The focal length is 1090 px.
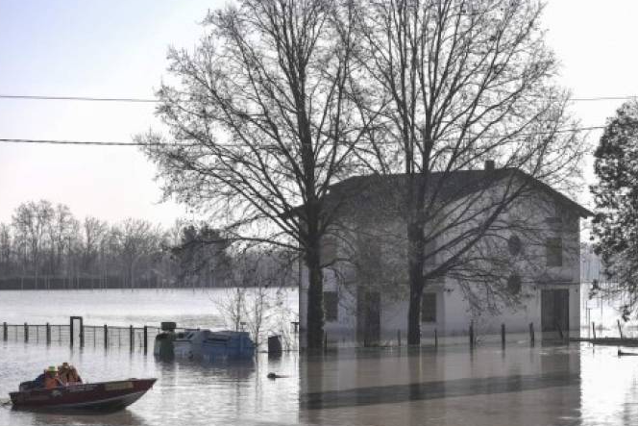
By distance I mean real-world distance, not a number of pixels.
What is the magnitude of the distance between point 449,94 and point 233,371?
51.5ft

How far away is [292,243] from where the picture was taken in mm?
45755

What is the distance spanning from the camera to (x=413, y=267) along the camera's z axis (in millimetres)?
47643

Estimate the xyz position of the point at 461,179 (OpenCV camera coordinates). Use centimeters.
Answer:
(689, -163, 5237)

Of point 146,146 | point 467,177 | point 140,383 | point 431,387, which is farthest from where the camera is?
point 467,177

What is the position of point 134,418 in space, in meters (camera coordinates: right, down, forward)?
(-4.34, 4.84, 25.69)

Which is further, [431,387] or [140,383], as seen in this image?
[431,387]

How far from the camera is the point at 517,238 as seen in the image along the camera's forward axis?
157ft

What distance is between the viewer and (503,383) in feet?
110

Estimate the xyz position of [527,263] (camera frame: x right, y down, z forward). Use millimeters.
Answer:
(10704, 2620, 55820)

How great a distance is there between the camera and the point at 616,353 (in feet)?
150

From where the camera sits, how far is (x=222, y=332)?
45461mm

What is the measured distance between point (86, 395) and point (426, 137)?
2351 centimetres

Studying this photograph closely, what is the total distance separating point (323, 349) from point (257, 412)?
19539 millimetres

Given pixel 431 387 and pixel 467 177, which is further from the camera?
pixel 467 177

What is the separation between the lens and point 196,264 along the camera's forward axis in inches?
1751

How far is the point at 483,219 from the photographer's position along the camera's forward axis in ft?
171

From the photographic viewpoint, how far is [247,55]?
1750 inches

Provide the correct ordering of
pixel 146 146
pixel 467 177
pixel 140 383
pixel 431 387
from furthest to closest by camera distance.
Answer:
pixel 467 177
pixel 146 146
pixel 431 387
pixel 140 383

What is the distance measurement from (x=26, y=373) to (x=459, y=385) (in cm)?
1615

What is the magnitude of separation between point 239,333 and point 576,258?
19818 mm

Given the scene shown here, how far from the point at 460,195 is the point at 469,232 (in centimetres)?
203

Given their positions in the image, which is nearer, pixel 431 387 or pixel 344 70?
pixel 431 387
